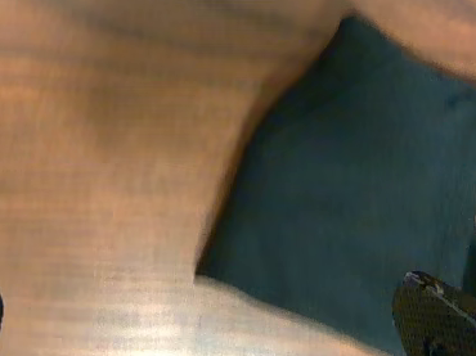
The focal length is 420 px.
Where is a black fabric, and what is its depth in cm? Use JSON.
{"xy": [347, 212], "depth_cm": 20.0}
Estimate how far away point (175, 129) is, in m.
0.202
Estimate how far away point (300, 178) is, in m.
0.200
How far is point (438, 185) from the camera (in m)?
0.200
